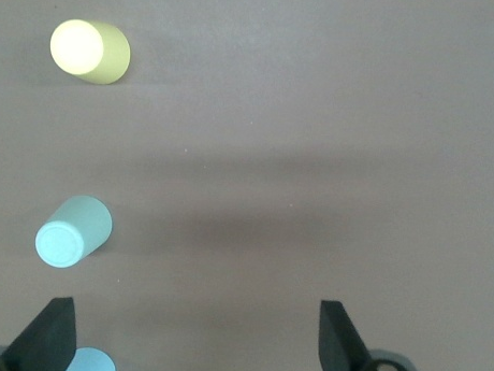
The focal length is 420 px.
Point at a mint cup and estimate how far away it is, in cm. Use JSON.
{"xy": [80, 226], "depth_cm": 47.7}
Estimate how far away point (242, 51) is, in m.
0.513
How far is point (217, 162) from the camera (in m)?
0.536
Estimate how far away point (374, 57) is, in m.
0.513
